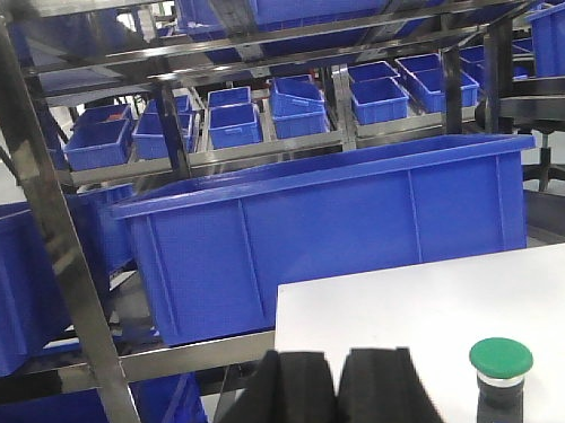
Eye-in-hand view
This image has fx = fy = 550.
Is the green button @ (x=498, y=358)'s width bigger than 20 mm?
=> yes
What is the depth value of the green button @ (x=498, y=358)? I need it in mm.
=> 338
